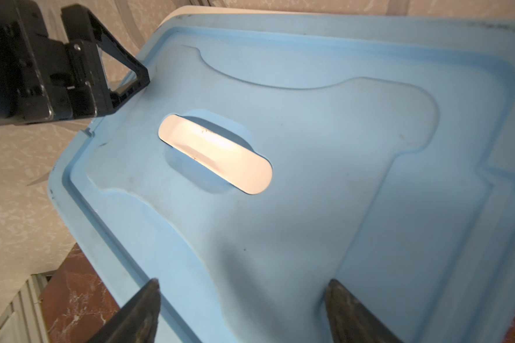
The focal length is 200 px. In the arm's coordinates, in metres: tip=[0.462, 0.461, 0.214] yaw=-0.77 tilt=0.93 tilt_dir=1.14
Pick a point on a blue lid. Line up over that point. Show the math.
Blue lid: at (315, 196)
Going straight down, the gripper lands at: (254, 282)
Error right in the picture ≈ 0.040 m
Error up in the picture ≈ 0.045 m
Picture right, in the arm's axes = (cos(yaw), sin(yaw)) = (cos(-0.77), sin(-0.77)) = (0.718, -0.696)
Picture up, in the arm's axes = (-sin(yaw), cos(yaw)) = (0.696, 0.718)
Move = error right × picture right + error up × picture up = 0.040 × (0.718, -0.696) + 0.045 × (0.696, 0.718) = (0.060, 0.004) m
Target = tip + move = (0.462, 0.461) + (0.060, 0.004) = (0.522, 0.465) m
Length of the move = √(0.060² + 0.004²) = 0.060 m
Lined up before the move (within 0.02 m)? 0.060 ≥ 0.02, so no
